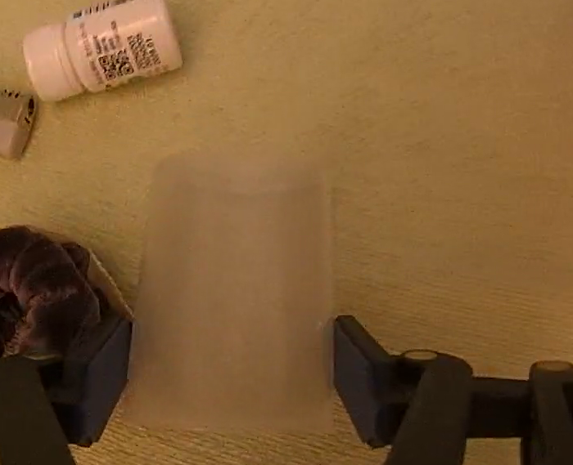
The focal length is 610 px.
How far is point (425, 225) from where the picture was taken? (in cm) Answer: 16.1 cm
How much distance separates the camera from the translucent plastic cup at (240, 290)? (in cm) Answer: 14.7 cm
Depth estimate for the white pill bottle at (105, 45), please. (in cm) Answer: 15.5 cm
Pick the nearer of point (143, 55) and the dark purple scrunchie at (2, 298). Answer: the dark purple scrunchie at (2, 298)
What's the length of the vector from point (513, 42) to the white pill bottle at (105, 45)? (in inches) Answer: 4.8 in
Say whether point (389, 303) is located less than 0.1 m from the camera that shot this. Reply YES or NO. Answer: NO
